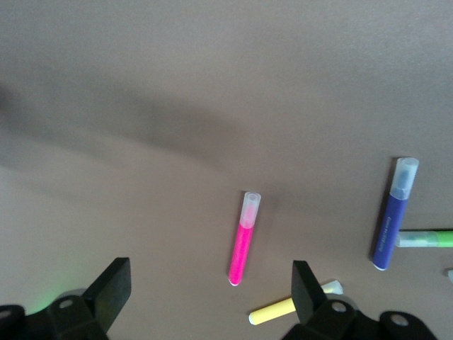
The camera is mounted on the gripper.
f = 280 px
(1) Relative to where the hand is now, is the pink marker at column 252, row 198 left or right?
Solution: right
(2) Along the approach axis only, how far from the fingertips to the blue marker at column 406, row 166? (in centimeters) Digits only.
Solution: 6.5
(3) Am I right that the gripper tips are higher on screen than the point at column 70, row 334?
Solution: yes
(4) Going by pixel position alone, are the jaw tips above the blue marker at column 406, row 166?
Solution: no
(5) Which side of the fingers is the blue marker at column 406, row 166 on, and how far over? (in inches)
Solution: right by 6.2
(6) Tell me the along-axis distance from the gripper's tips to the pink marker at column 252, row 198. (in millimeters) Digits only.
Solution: 100
